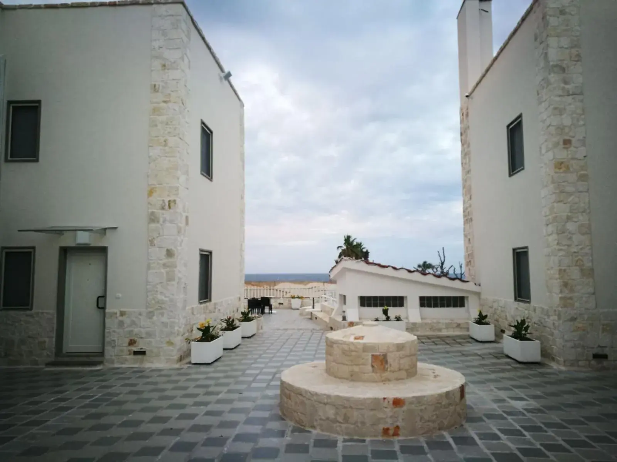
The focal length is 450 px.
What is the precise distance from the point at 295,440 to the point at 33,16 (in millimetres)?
9616

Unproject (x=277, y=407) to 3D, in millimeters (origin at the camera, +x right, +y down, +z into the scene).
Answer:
(-404, 2279, 5754)

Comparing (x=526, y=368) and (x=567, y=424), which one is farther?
(x=526, y=368)

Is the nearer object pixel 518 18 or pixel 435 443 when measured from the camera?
pixel 435 443

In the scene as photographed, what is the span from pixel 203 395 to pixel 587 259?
23.2ft

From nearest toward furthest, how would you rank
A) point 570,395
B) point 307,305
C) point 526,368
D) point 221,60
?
point 570,395 < point 526,368 < point 221,60 < point 307,305

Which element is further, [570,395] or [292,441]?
[570,395]

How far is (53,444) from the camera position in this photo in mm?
4574

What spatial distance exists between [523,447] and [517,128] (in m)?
7.95

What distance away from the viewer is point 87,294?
8773mm

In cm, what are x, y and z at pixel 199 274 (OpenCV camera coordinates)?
(-250, 100, 1027)

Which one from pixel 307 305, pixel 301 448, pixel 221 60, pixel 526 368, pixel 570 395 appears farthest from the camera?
pixel 307 305

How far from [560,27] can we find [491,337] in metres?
7.04

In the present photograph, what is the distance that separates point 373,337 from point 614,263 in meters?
5.42

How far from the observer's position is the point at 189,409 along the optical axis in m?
5.75

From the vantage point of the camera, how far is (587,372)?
25.5 feet

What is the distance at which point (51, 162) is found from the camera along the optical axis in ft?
29.1

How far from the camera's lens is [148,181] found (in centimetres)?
871

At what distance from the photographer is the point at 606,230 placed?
823 centimetres

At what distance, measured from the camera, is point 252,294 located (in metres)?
23.2

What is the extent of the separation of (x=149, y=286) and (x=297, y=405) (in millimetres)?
4554

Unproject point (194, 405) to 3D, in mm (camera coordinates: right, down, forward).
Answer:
(-1498, 2307, 5902)

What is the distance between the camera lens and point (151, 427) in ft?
16.6
